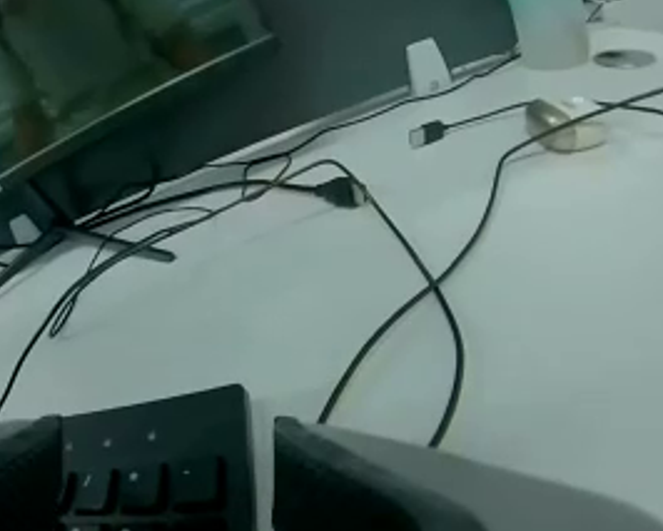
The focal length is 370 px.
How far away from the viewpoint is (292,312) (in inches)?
7.73

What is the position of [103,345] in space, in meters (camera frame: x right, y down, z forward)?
(-0.139, 0.054, 0.205)

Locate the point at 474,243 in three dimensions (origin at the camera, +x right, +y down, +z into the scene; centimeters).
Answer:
(7.4, -1.1, 20.4)

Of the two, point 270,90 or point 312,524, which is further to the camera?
point 270,90

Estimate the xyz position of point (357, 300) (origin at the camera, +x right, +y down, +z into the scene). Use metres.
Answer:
(0.013, 0.017, 0.193)

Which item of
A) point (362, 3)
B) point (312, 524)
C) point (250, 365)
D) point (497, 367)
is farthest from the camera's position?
point (362, 3)

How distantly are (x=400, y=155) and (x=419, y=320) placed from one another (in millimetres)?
172

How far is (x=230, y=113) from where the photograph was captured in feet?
1.247

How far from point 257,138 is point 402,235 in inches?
9.83

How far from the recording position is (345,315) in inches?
7.36

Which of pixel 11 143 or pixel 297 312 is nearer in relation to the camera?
pixel 297 312

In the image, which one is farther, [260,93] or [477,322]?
[260,93]

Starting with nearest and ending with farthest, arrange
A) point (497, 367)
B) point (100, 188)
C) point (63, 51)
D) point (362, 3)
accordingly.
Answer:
point (497, 367)
point (63, 51)
point (362, 3)
point (100, 188)

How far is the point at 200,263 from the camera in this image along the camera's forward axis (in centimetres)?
25.6

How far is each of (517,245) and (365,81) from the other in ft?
0.906

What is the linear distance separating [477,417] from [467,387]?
0.041ft

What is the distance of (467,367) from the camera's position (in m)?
0.151

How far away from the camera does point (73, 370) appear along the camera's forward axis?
0.191 meters

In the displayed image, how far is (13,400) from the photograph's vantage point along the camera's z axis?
175 millimetres

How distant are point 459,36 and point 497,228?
0.288 metres

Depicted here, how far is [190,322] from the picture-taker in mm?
207

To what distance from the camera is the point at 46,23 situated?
205mm

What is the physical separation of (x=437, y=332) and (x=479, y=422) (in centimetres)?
4.3
